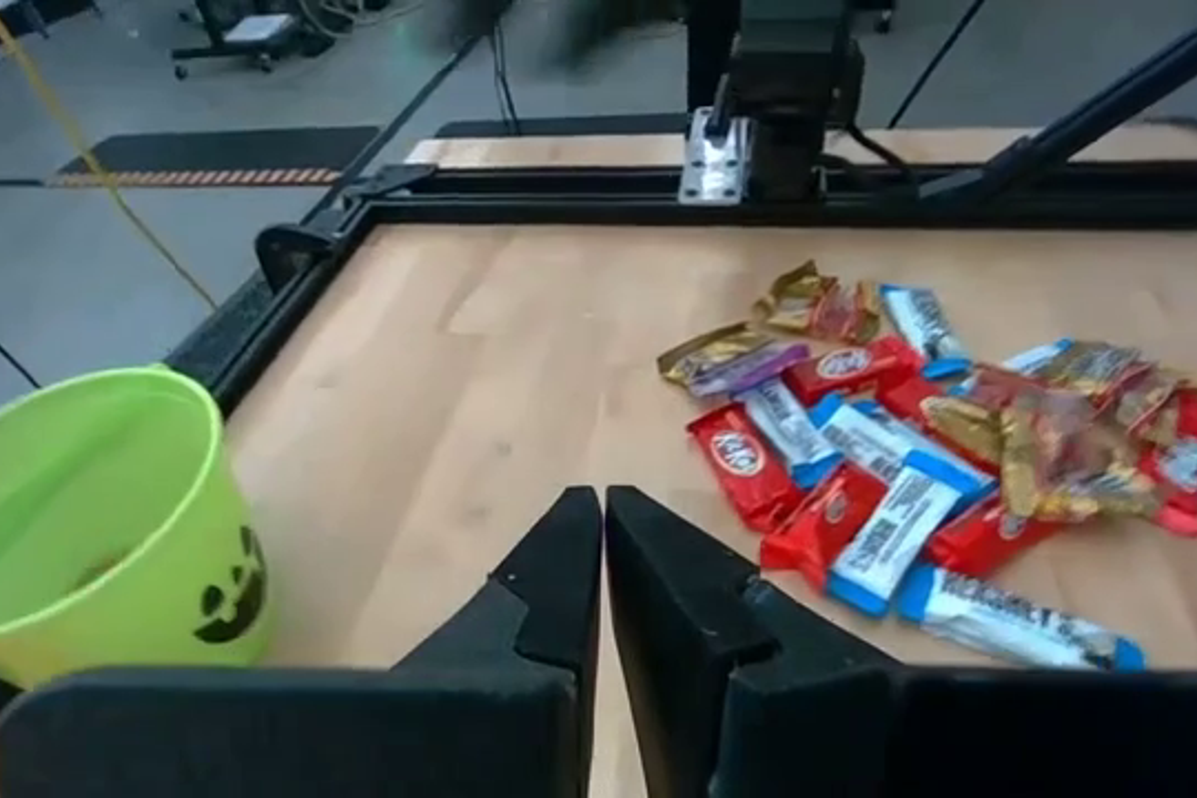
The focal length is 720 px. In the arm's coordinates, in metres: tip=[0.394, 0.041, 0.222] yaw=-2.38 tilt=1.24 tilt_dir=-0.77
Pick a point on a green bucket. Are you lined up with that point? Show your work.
Green bucket: at (58, 544)
Where the gripper would land if lowered straight down: below the image
Error right in the image ~ -0.277 m
Error up in the image ~ 0.163 m
Image right, in the arm's axes = (cos(yaw), sin(yaw)) = (cos(-2.38), sin(-2.38)) = (-0.724, -0.690)
Image up, in the arm's axes = (-sin(yaw), cos(yaw)) = (0.690, -0.724)
Move = error right * image right + error up * image up = -0.277 * (-0.724, -0.690) + 0.163 * (0.690, -0.724) = (0.313, 0.073) m
Target = tip + move = (0.394, 0.041) + (0.313, 0.073) = (0.707, 0.114) m
Distance to move = sqrt(0.313**2 + 0.073**2) = 0.321 m
Lined up (within 0.02 m)? 0.321 >= 0.02, so no
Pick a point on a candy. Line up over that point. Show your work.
Candy: at (763, 495)
Where the gripper would land if lowered straight down: below the image
Error right in the image ~ 0.085 m
Error up in the image ~ 0.190 m
Image right, in the arm's axes = (cos(yaw), sin(yaw)) = (cos(-2.38), sin(-2.38)) = (-0.724, -0.690)
Image up, in the arm's axes = (-sin(yaw), cos(yaw)) = (0.690, -0.724)
Move = error right * image right + error up * image up = 0.085 * (-0.724, -0.690) + 0.190 * (0.690, -0.724) = (0.070, -0.196) m
Target = tip + move = (0.394, 0.041) + (0.070, -0.196) = (0.464, -0.155) m
Distance to move = sqrt(0.070**2 + (-0.196)**2) = 0.208 m
Already lined up (within 0.02 m)? 0.208 >= 0.02, so no
